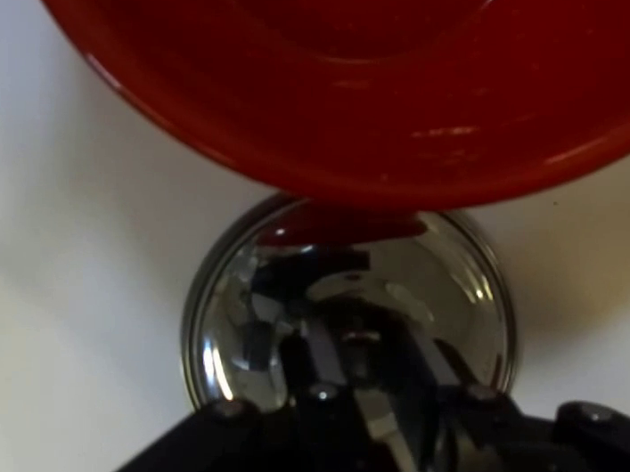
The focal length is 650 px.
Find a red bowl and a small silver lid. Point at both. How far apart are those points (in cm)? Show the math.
Red bowl: pixel (384, 89), depth ≈ 16.7 cm
Small silver lid: pixel (407, 263), depth ≈ 18.0 cm
Difference across the image ≈ 4.5 cm
Depth difference = 18.0 - 16.7 = 1.3 cm
Total distance = √(difference across the image² + depth difference²) = √(4.5² + 1.3²) = 4.7 cm
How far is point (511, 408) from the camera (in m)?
0.127
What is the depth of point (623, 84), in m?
0.133
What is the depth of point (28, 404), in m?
0.189
